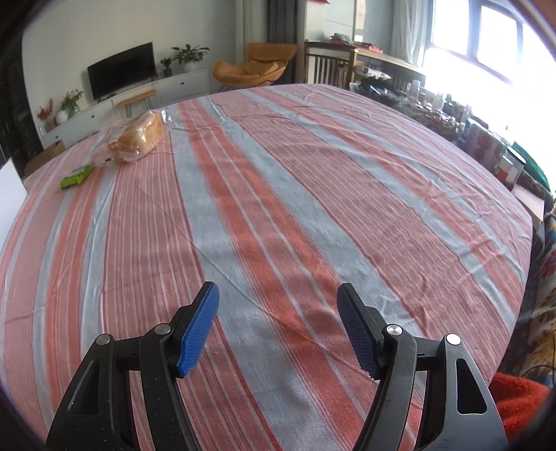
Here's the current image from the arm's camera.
**Question:** Tell me the distance between the spot at pixel (x=281, y=318) and the spot at pixel (x=360, y=404).
a: 3.3cm b: 7.0cm
**Answer:** b

**Question:** Which one is closer to the lens, the spot at pixel (x=360, y=404) or the spot at pixel (x=335, y=134), in this image?
a: the spot at pixel (x=335, y=134) b: the spot at pixel (x=360, y=404)
**Answer:** b

**Question:** Along the viewing direction, how far away is the spot at pixel (x=364, y=328)?
a: 14.6cm b: 7.4cm
**Answer:** b

**Question:** Estimate the distance that separates the spot at pixel (x=296, y=69) and the spot at pixel (x=431, y=113).
a: 439.9cm b: 205.8cm
**Answer:** b

**Question:** From where this photo was taken, how far away is the spot at pixel (x=281, y=318)?
a: 50.2cm b: 11.9cm c: 24.4cm d: 5.8cm
**Answer:** b

**Question:** I want to know how far the spot at pixel (x=335, y=134) is from the spot at pixel (x=364, y=328).
a: 28.2cm b: 19.7cm
**Answer:** a

**Question:** how far away is the spot at pixel (x=135, y=309) from the camera in this shot
a: 18.3cm b: 11.5cm
**Answer:** b

